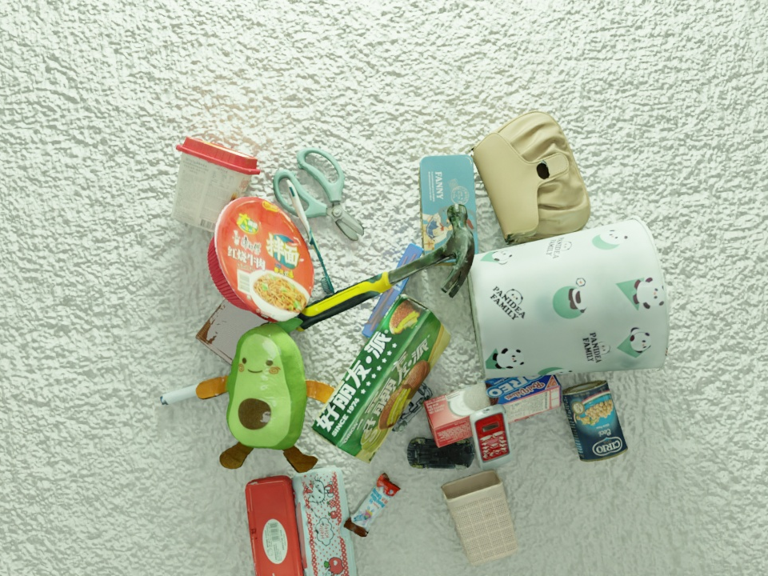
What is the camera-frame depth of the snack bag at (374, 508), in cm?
114.7
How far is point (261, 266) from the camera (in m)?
1.067
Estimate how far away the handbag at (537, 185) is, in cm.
113.6
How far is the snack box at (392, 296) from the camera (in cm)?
113.1
